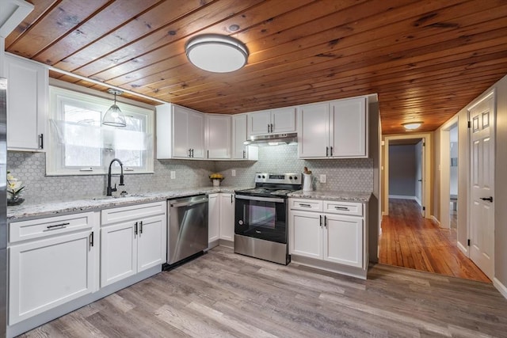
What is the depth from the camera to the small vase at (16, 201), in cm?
201.6
